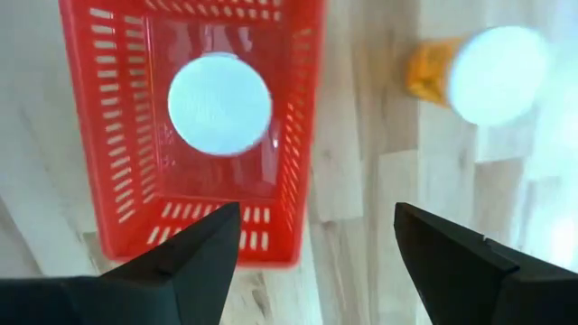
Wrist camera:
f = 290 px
Question: Versus the white cap at (219, 97), is the basket at (161, 184) closer or farther in camera depth?
a) closer
b) farther
Answer: b

Question: Image-space vertical direction needed to move the white cap at (219, 97) onto the basket at (161, 184): up or down?
a) up
b) down
Answer: b

Question: what sideways direction should the basket at (161, 184) move in to be centred in the image horizontally?
a) left
b) right
Answer: b

Question: Is the white cap at (219, 97) currently positioned left of the claw?
a) No
b) Yes
Answer: b

